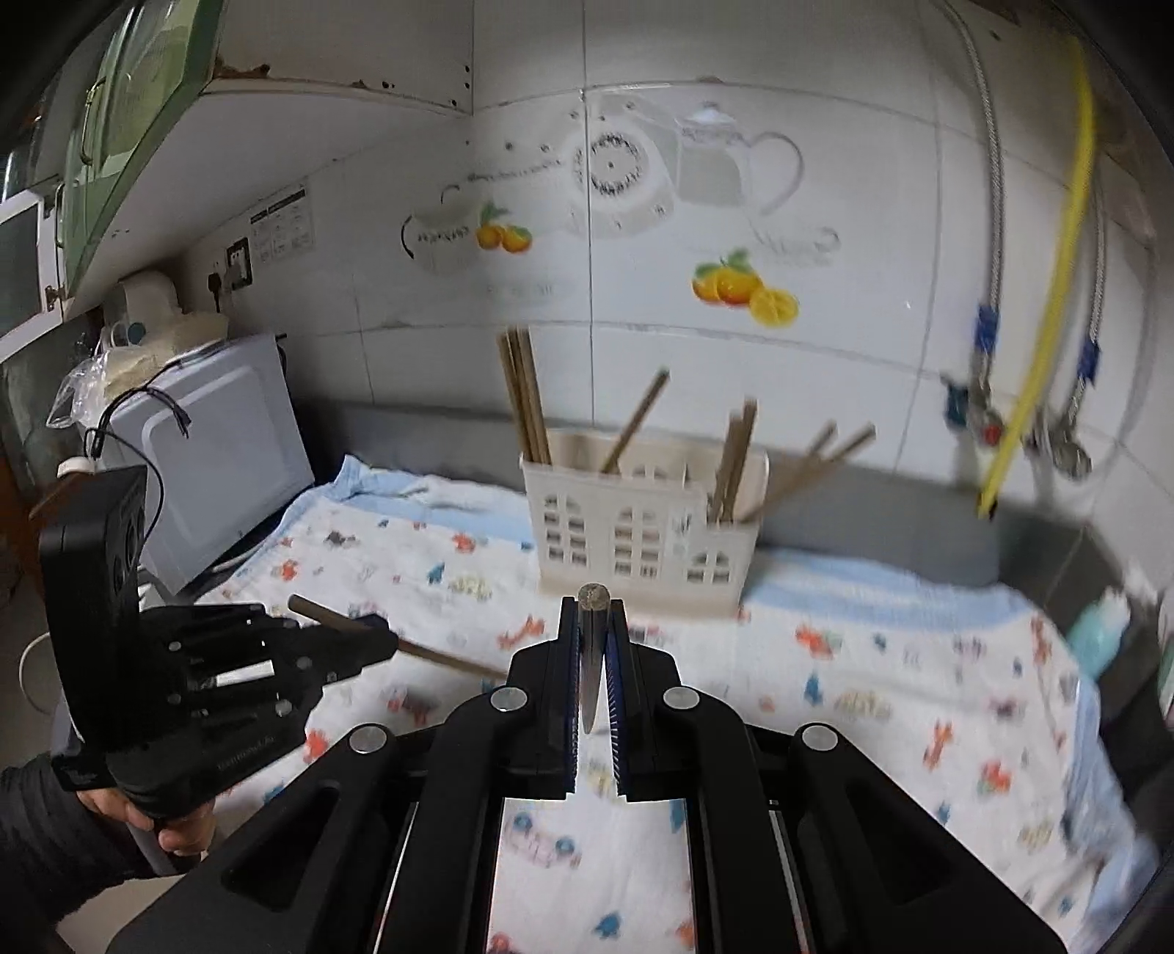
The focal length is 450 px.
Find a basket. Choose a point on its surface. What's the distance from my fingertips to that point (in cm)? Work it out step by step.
Where the fingertips would meet: pixel (590, 623), depth ≈ 12.9 cm
Basket: pixel (633, 531), depth ≈ 35.6 cm
Ahead = object depth - fingertip depth = 35.6 - 12.9 = 22.7 cm
Right of the fingertips ≈ 3.6 cm
Down from the fingertips ≈ -1.1 cm
Distance = √(ahead² + right² + down²) = √(22.7² + 3.6² + (-1.1)²) = 23.0 cm
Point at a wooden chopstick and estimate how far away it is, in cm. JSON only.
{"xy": [662, 376], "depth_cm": 42.0}
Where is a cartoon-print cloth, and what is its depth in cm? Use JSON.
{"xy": [952, 687], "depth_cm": 28.5}
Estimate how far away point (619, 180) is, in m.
0.341
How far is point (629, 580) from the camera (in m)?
0.388
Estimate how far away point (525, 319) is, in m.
0.451
